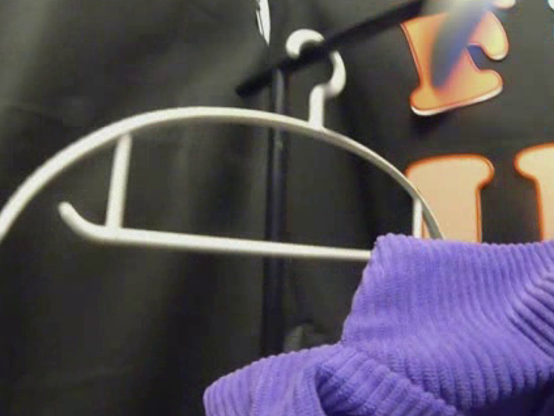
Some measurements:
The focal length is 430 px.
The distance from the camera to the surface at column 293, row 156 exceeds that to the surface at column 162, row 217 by 25.3 cm.
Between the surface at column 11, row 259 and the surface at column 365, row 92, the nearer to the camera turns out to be the surface at column 11, row 259.
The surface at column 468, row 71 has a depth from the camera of 65.5 cm.
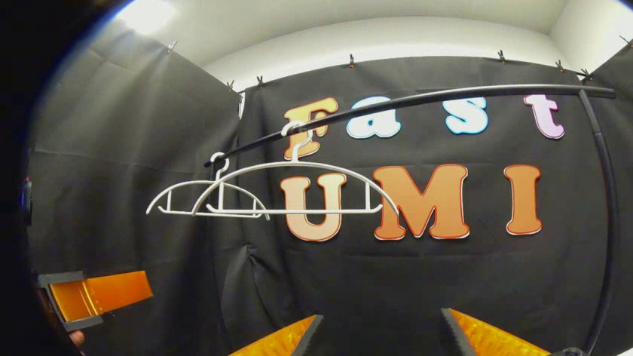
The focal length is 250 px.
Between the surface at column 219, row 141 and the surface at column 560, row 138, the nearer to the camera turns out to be the surface at column 560, row 138.
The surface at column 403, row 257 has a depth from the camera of 85.7 cm.
